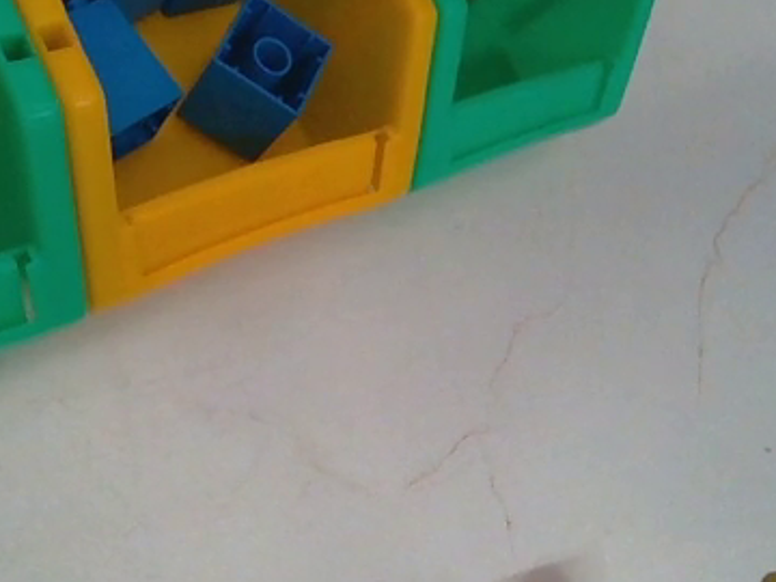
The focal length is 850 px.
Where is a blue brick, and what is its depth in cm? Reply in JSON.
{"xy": [251, 95], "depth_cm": 26.1}
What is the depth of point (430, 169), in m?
0.291
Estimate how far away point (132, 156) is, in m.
0.279
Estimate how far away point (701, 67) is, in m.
0.441
